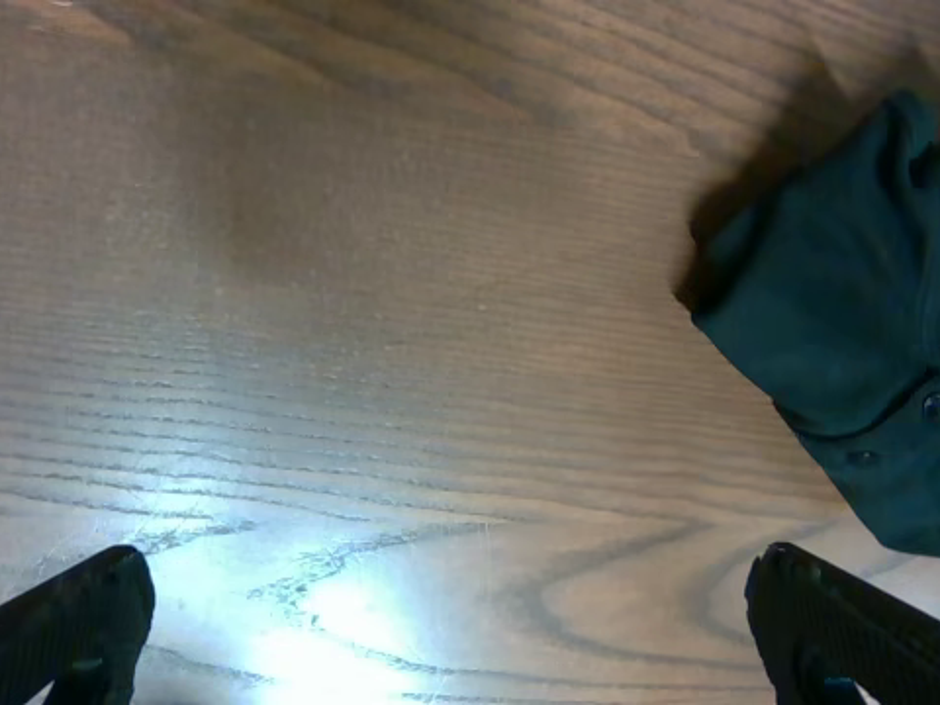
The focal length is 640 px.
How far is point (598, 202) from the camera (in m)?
0.29
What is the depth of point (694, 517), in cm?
32.6
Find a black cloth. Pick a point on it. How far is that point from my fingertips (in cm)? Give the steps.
Where the fingertips would meet: pixel (448, 578), depth ≈ 9.5 cm
Black cloth: pixel (868, 310), depth ≈ 28.2 cm
Ahead = object depth - fingertip depth = 28.2 - 9.5 = 18.7 cm
Right of the fingertips ≈ 18.6 cm
Down from the fingertips ≈ -5.3 cm
Total distance = sqrt(ahead^2 + right^2 + down^2) = sqrt(18.7^2 + 18.6^2 + (-5.3)^2) = 26.9 cm
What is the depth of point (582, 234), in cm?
29.1
